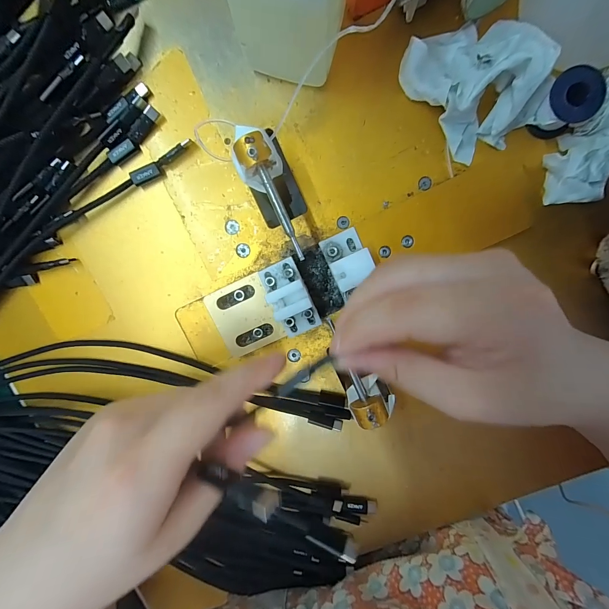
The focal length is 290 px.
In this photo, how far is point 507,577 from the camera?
18.2 centimetres

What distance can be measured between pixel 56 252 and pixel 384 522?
0.331 metres

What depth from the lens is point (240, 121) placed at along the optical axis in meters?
0.197

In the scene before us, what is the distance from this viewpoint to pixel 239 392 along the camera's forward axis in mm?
123

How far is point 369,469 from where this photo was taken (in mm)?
232

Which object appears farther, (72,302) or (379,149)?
(72,302)

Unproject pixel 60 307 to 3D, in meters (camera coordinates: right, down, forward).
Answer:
(-0.183, 0.002, 0.220)

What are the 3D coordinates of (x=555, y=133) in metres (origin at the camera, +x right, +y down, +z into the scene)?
(0.161, -0.110, 0.188)

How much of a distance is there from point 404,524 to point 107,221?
13.17 inches

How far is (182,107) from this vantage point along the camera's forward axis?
196mm

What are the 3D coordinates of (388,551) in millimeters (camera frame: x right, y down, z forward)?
(73, 215, 254)

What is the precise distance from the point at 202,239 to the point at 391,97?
0.157 meters

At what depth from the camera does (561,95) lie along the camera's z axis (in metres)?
0.167

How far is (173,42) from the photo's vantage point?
191mm

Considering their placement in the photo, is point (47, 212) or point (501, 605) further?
point (47, 212)

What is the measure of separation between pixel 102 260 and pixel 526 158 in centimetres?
30.2

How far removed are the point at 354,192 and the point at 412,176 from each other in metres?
0.039

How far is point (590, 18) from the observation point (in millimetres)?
146

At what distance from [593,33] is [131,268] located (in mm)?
304

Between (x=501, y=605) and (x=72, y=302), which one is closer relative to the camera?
(x=501, y=605)

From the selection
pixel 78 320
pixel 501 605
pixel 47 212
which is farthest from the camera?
pixel 78 320

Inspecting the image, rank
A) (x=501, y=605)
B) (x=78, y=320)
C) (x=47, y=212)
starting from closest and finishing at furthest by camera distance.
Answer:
(x=501, y=605), (x=47, y=212), (x=78, y=320)

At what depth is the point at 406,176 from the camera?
0.198 m
